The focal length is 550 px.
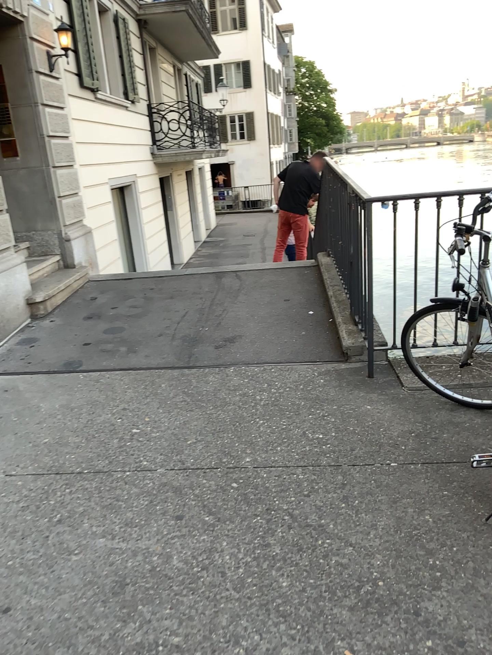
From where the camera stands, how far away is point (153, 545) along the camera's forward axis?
2.08m

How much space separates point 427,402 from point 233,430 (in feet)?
3.63

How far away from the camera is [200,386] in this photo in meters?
3.52

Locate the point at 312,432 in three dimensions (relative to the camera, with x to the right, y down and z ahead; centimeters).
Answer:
(34, 56, 285)

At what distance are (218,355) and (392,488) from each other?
74.5 inches

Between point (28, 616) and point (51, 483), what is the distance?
783 millimetres

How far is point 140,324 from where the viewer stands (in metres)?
4.64

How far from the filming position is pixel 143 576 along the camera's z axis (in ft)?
6.34

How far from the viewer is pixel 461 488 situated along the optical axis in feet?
7.53

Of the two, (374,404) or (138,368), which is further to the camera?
(138,368)

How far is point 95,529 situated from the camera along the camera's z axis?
2.19 metres

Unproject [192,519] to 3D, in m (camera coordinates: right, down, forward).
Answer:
(-0.22, 0.79, 2.21)

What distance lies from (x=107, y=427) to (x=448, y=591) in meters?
1.92

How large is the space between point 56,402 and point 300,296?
2417 millimetres

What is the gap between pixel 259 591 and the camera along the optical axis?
1830 mm

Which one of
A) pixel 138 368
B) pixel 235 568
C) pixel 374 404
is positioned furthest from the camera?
pixel 138 368

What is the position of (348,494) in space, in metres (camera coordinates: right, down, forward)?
(0.43, 0.72, 2.32)

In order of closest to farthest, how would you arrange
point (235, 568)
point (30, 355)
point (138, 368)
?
point (235, 568) < point (138, 368) < point (30, 355)

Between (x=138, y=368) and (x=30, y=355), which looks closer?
(x=138, y=368)

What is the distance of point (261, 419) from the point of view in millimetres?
3018

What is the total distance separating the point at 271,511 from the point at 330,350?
190 cm

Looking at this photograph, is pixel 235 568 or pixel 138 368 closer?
pixel 235 568

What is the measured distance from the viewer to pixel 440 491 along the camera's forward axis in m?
2.29
